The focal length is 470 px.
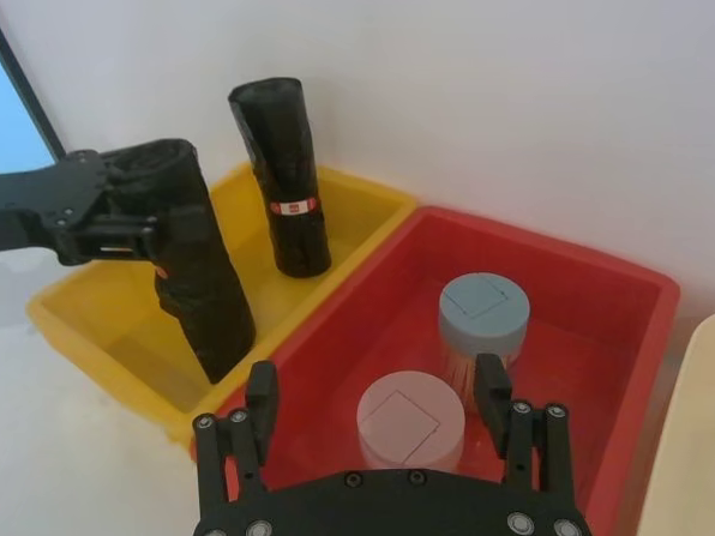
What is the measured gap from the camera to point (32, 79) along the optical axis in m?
0.654

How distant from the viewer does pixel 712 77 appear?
225 millimetres

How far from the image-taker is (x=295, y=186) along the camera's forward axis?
13.41 inches

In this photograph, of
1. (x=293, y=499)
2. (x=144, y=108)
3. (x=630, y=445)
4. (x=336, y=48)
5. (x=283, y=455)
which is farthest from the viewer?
(x=144, y=108)

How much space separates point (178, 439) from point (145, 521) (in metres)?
0.076

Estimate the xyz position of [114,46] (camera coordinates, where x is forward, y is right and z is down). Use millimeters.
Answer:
(487, -254, -233)

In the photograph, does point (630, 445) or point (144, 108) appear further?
point (144, 108)

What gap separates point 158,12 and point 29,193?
25.9 cm

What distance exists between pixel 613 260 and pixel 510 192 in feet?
0.258

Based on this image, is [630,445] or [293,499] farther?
[630,445]

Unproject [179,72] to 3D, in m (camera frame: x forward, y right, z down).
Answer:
(0.450, -0.172, -0.189)

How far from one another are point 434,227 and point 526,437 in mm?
227

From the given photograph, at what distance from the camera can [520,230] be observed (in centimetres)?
32.9

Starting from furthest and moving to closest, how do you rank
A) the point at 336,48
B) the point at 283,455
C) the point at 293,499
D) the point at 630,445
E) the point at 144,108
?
the point at 144,108 > the point at 336,48 > the point at 283,455 > the point at 630,445 > the point at 293,499

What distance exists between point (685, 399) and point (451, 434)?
0.179 metres

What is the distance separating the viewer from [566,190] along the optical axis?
0.985 ft

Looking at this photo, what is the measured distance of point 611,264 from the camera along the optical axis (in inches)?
11.66

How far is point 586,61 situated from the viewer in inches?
9.84

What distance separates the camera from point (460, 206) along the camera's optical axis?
0.358m

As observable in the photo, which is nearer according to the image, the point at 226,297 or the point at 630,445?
the point at 630,445

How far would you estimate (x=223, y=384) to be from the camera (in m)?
0.251

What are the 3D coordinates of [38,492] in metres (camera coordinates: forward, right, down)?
(0.289, -0.199, 0.140)

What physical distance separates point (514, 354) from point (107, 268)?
28.9 centimetres
